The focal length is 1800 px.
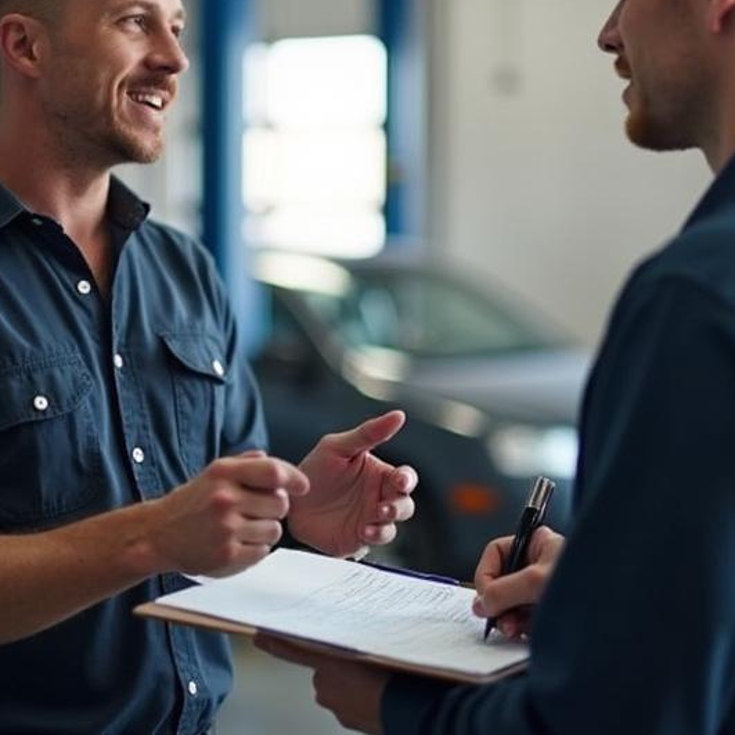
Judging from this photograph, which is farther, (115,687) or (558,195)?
(558,195)

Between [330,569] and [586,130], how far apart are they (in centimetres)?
870

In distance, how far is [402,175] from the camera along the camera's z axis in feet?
35.3

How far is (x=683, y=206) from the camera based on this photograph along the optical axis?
9978 mm

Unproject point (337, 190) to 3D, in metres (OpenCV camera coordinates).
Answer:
(-0.21, -1.24, 12.58)

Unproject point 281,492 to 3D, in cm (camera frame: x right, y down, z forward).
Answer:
(-8, 12, 172)

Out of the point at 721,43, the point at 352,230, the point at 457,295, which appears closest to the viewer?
the point at 721,43

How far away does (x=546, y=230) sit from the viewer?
10708mm

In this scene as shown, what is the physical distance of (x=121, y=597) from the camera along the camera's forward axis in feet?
7.03

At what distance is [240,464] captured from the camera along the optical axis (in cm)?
172

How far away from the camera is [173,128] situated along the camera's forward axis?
13288 mm

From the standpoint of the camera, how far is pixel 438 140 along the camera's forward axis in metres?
11.1

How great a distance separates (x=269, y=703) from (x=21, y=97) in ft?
13.9

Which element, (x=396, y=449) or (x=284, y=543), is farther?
(x=396, y=449)

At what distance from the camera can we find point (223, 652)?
232 cm

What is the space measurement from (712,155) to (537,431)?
17.4ft

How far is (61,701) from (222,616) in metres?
0.48

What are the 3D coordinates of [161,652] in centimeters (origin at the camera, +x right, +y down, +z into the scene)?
(-25, 34, 216)

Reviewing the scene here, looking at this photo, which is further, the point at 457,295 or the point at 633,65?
the point at 457,295

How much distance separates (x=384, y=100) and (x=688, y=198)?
8.24ft

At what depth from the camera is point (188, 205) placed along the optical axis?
44.0 feet

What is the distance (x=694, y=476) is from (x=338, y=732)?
469 centimetres

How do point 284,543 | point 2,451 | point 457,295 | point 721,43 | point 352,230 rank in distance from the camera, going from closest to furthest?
point 721,43 → point 2,451 → point 284,543 → point 457,295 → point 352,230
